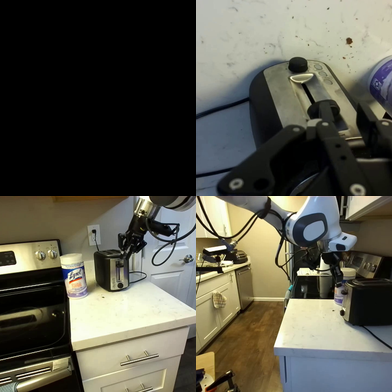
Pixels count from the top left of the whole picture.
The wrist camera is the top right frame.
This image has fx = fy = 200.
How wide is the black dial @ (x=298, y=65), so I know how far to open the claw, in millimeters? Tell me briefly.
To fit around the black dial @ (x=298, y=65), the fingers should spread 28 millimeters.

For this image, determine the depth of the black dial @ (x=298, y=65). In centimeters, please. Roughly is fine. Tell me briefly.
The black dial @ (x=298, y=65) has a depth from the camera of 28 centimeters.

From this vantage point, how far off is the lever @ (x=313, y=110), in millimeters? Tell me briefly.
From where the picture was taken, the lever @ (x=313, y=110) is about 228 millimeters away.

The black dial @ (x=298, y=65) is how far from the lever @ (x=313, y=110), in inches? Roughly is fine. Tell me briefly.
The straight-line distance between the lever @ (x=313, y=110) and the black dial @ (x=298, y=65) is 3 inches.

